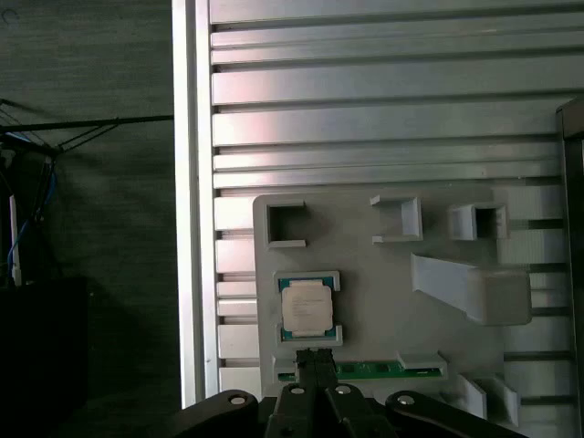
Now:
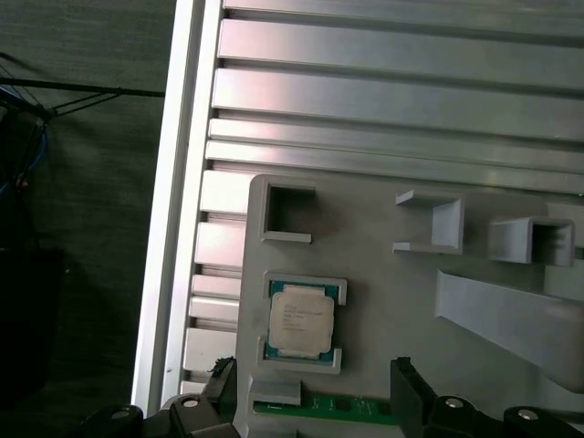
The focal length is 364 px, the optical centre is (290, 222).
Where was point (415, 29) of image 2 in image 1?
[369, 60]
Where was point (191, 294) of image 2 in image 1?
[217, 298]
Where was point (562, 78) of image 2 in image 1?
[492, 85]
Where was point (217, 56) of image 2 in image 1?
[212, 104]
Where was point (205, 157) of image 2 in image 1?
[214, 187]
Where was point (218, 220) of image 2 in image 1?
[231, 236]
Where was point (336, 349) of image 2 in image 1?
[337, 326]
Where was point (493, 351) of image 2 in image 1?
[463, 312]
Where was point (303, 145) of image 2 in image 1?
[291, 167]
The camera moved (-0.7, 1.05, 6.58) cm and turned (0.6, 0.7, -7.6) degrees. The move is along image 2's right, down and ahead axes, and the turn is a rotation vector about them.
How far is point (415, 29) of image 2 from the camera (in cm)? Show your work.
Same point in image 1: (369, 60)
Lens distortion: small
Corrected for the turn = (369, 60) rotated by (-0.6, -0.7, 7.6) degrees = (384, 76)
Disparity in y = 76 − 29 = 47 px
Pixels from centre = 76 − 222 = -146 px
Depth = (focal length × move down − pixels from centre × move ahead) / disparity = (364 × 1.05 − (-146) × 6.58) / 47 = (382.2 − (-960.68)) / 47 = 1342.88 / 47 = 28.6 cm
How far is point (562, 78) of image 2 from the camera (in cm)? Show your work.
Same point in image 1: (492, 85)
Lens distortion: small
Corrected for the turn = (492, 85) rotated by (-0.6, -0.7, 7.6) degrees = (501, 118)
Disparity in x = 501 − 562 = -61 px
Pixels from centre = 501 − 290 = 211 px
Depth = (focal length × move right − pixels from centre × move ahead) / disparity = (364 × (-0.7) − 211 × 6.58) / (-61) = (-254.8 − 1388.38) / (-61) = -1643.18 / (-61) = 26.9 cm
